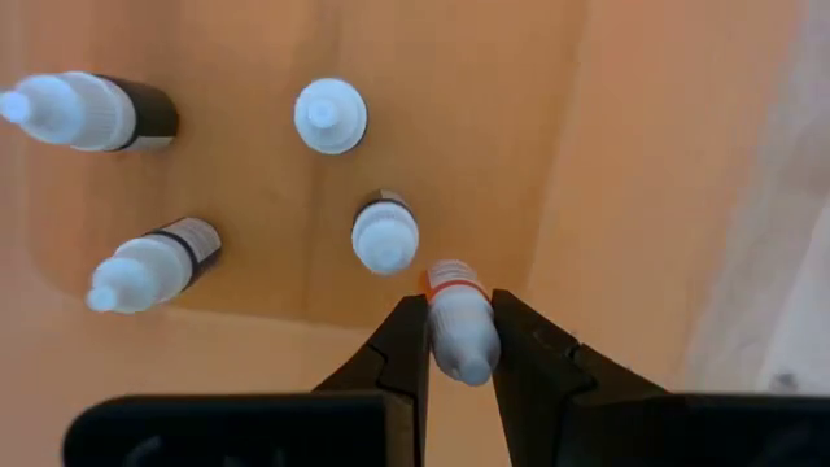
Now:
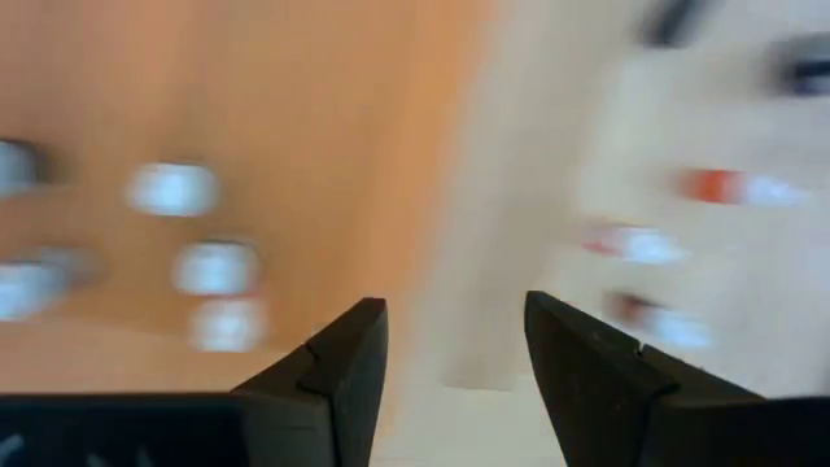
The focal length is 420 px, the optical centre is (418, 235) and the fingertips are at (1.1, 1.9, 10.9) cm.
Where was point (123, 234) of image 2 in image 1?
[257, 197]
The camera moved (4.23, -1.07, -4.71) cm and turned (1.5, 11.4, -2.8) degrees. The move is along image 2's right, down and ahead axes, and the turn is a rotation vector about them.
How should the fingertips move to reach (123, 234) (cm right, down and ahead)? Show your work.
In image 1: (257, 197)
Lens distortion: small
Without the rotation = (257, 197) rotated by (-1.5, -11.4, 2.8) degrees = (154, 194)
Disparity in y = 194 - 234 = -40 px
Pixels from centre = 194 - 235 = -41 px
Depth = (focal length * move down - pixels from centre * move ahead) / disparity = (420 * (-1.07) - (-41) * (-4.71)) / (-40) = (-449.4 - 193.11) / (-40) = -642.51 / (-40) = 16.1 cm
Right of the camera ~ -11.5 cm
Down from the camera ~ -0.1 cm
From the fingertips = (right, down, depth) - fingertips = (-11.5, -0.1, 16.1) - (1.1, 1.9, 10.9) = (-12.6, -2.0, 5.2) cm
If I closed now, would that point be between the fingertips? no
